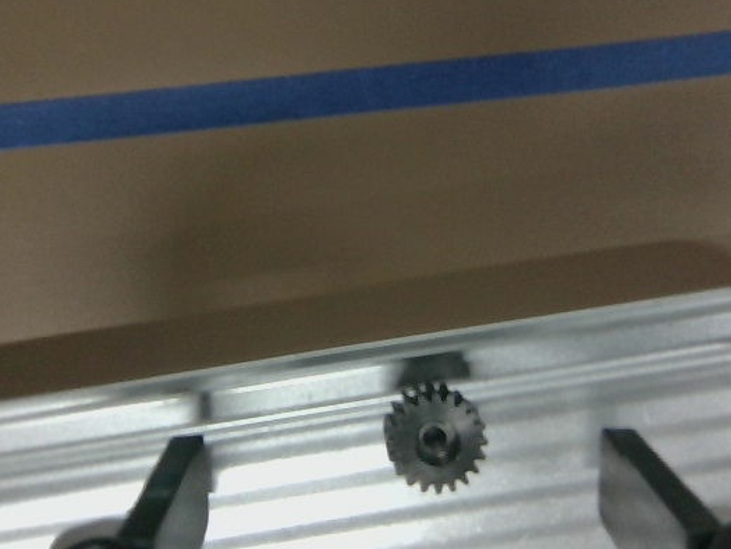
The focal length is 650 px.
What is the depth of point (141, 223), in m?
0.147
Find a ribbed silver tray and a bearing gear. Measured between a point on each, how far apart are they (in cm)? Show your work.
Ribbed silver tray: at (689, 371), depth ≈ 15.0 cm
Bearing gear: at (436, 438), depth ≈ 13.8 cm
Difference in the image plane ≈ 6.2 cm
Depth difference = 15.0 - 13.8 = 1.2 cm
Distance = √(difference in the image plane² + depth difference²) = √(6.2² + 1.2²) = 6.3 cm
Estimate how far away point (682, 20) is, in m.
0.148
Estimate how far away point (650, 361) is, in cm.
15.0
